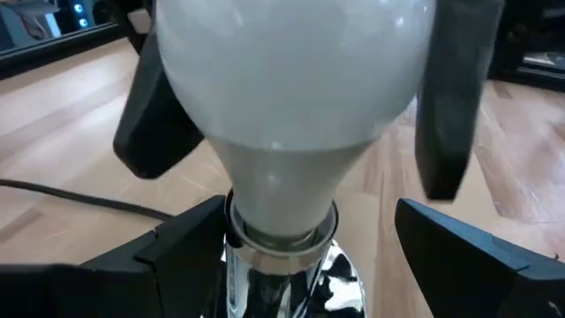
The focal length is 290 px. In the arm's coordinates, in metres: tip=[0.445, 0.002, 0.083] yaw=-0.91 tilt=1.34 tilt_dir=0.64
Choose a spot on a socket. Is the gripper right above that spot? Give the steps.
Socket: pixel (282, 264)
Where the gripper would land: (290, 310)
Gap right in the picture ≈ -0.010 m
Gap up in the picture ≈ -0.023 m (measured in the arm's xy plane; from this camera angle, the point appears above the landing spot)
Picture right, in the arm's axes = (cos(yaw), sin(yaw)) = (cos(-0.91), sin(-0.91)) = (0.614, -0.790)
Picture up, in the arm's axes = (-sin(yaw), cos(yaw)) = (0.790, 0.614)
Move = gap right × picture right + gap up × picture up = -0.010 × (0.614, -0.790) + (-0.023) × (0.790, 0.614) = (-0.024, -0.006) m
Goal = tip + move = (0.445, 0.002) + (-0.024, -0.006) = (0.421, -0.004) m
Distance to move = √((-0.024)² + (-0.006)²) = 0.025 m
Lined up (within 0.02 m)? 0.025 ≥ 0.02, so no
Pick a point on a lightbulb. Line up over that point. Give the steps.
Lightbulb: pixel (287, 115)
Where the gripper would land: (290, 310)
Gap right in the picture ≈ -0.015 m
Gap up in the picture ≈ -0.035 m (measured in the arm's xy plane; from this camera angle, the point appears above the landing spot)
Picture right, in the arm's axes = (cos(yaw), sin(yaw)) = (cos(-0.91), sin(-0.91)) = (0.614, -0.790)
Picture up, in the arm's axes = (-sin(yaw), cos(yaw)) = (0.790, 0.614)
Move = gap right × picture right + gap up × picture up = -0.015 × (0.614, -0.790) + (-0.035) × (0.790, 0.614) = (-0.037, -0.010) m
Goal = tip + move = (0.445, 0.002) + (-0.037, -0.010) = (0.408, -0.008) m
Distance to move = √((-0.037)² + (-0.010)²) = 0.038 m
Lined up before moving (within 0.02 m)? 0.038 ≥ 0.02, so no
